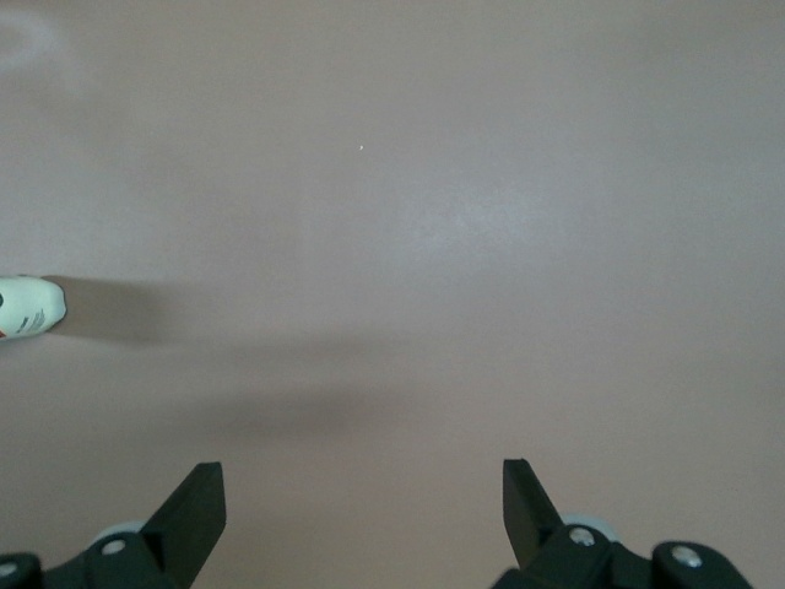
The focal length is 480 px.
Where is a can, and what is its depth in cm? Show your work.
Position in the image: (25, 307)
Edge pixels: (33, 277), (33, 335)
Size in pixels = 335 - 277 = 58 px
Actual size ≈ 6.9 cm
Distance from the camera = focal length · actual size / size in pixels = 480 · 6.9 / 58 = 57.1 cm
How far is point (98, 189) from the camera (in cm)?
59.6
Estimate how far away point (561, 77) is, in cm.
58.9
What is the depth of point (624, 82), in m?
0.59
